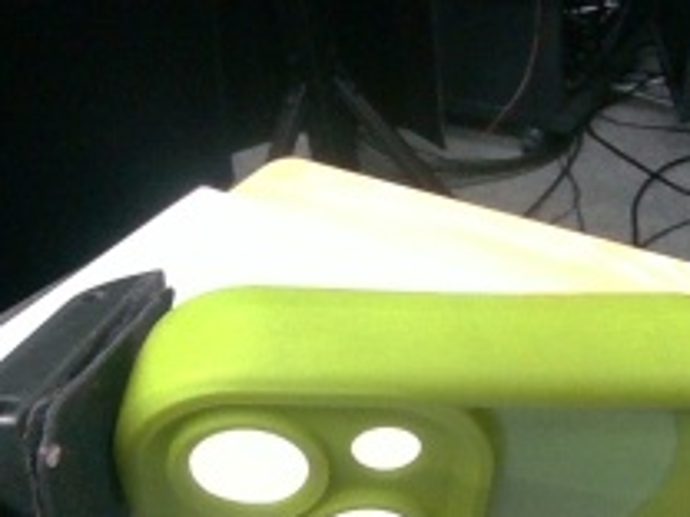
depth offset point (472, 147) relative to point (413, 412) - 5.7ft
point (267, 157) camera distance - 5.4ft
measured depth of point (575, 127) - 5.7ft
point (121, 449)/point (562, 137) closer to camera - Point (121, 449)
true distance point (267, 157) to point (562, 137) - 2.4ft
